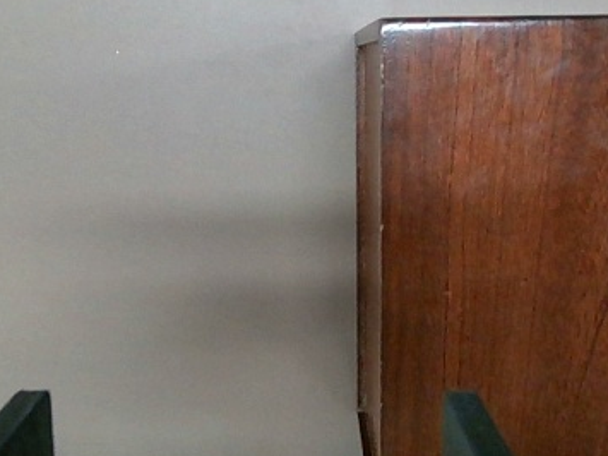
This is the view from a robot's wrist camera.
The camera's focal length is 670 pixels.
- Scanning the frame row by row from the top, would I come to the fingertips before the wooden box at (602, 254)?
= no
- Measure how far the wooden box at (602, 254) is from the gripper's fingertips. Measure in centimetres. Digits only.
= 27.2
